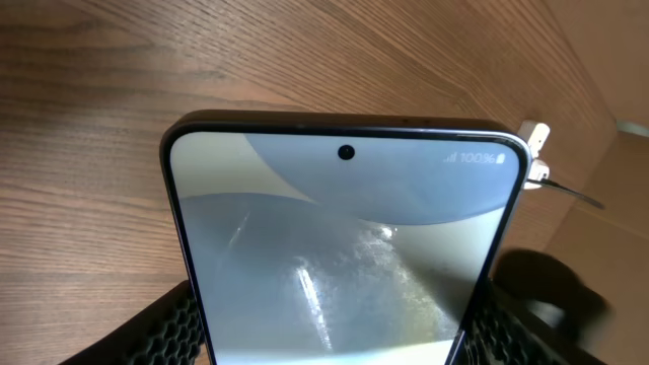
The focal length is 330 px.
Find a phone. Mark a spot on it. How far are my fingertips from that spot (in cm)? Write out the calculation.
Where the fingertips would meet: at (322, 299), depth ≈ 9.5 cm
Phone: at (343, 211), depth ≈ 6.9 cm
Ahead = object depth − fingertip depth = 6.9 − 9.5 = -2.6 cm
Right of the fingertips ≈ 0.5 cm
Down from the fingertips ≈ -2.8 cm
Distance = √(ahead² + right² + down²) = √((-2.6)² + 0.5² + (-2.8)²) = 3.9 cm
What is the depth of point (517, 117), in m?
0.53
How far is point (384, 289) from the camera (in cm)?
8.1
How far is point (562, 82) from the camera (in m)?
0.56
